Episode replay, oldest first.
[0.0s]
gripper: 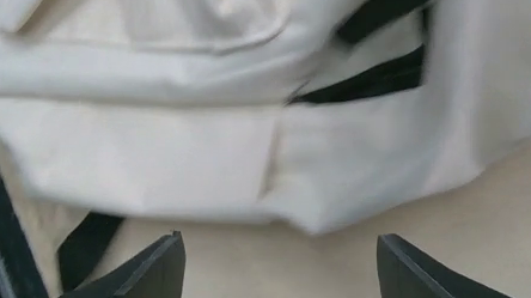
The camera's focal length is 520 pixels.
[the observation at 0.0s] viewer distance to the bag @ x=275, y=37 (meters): 0.212
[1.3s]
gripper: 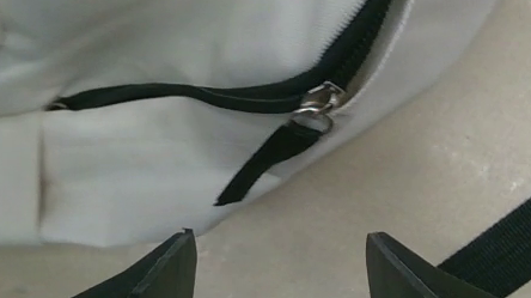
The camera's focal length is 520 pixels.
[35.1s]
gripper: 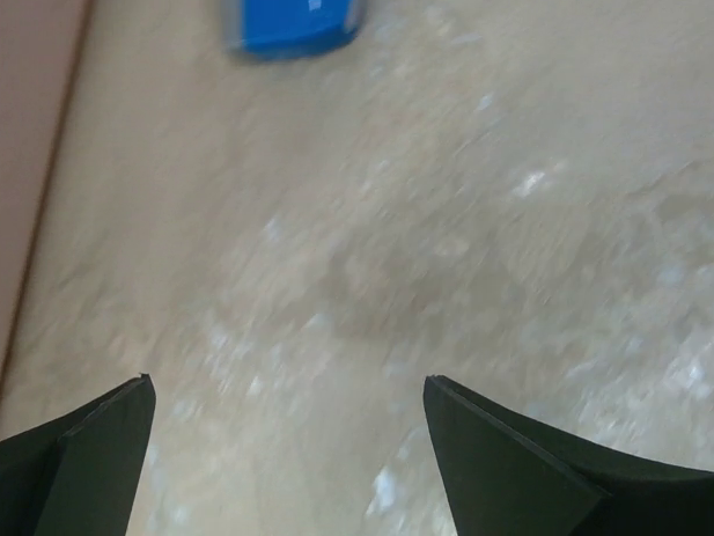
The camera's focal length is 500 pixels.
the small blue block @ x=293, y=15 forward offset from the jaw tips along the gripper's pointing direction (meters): 0.119
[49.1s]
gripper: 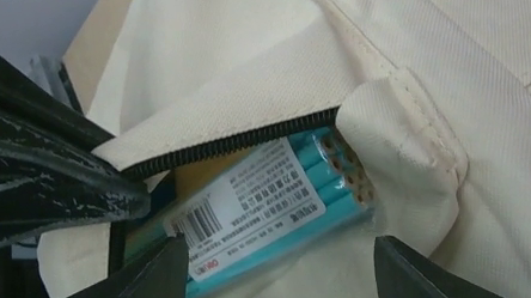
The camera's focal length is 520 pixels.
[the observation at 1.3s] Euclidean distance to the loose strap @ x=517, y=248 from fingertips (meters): 0.111
